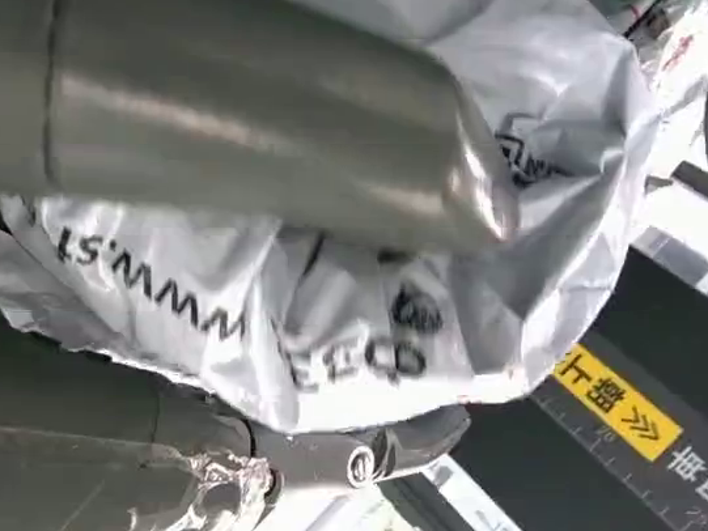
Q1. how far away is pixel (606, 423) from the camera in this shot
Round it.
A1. 27 centimeters.

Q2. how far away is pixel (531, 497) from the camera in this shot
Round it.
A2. 27 centimeters.

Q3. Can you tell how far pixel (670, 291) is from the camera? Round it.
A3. 28 centimeters.

